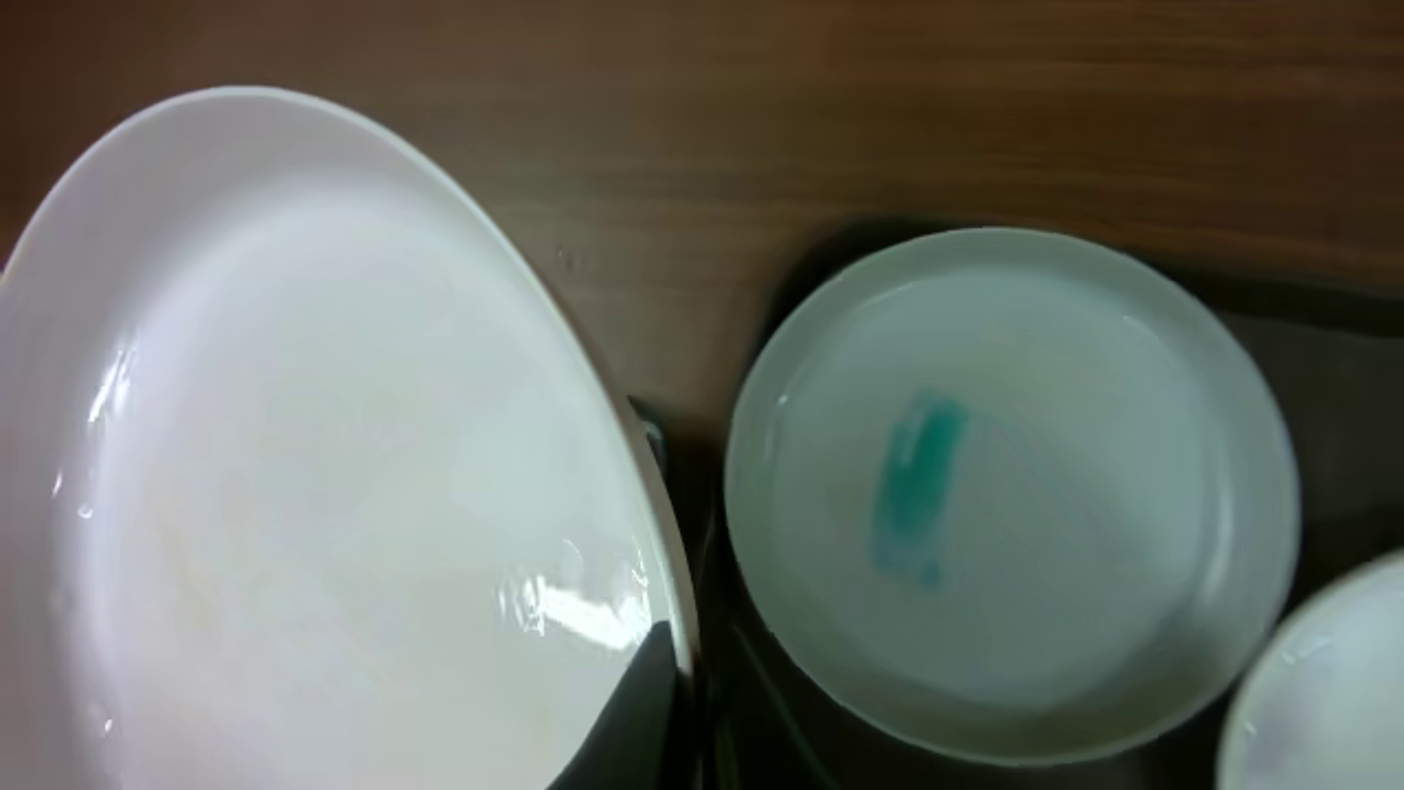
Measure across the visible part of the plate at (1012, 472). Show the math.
True size ~ 19.0 cm
Edges: (727, 497), (1295, 497)
Size in pixels = 1295 - 727 = 568 px
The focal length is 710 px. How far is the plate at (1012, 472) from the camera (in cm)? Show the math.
Distance from the camera = focal length * true size / size in pixels = 710 * 19.0 / 568 = 23.8 cm
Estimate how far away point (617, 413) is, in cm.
10.6
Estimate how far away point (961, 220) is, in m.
0.29
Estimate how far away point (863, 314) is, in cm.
28.1
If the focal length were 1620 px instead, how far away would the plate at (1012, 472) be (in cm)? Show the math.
Distance from the camera = focal length * true size / size in pixels = 1620 * 19.0 / 568 = 54.2 cm
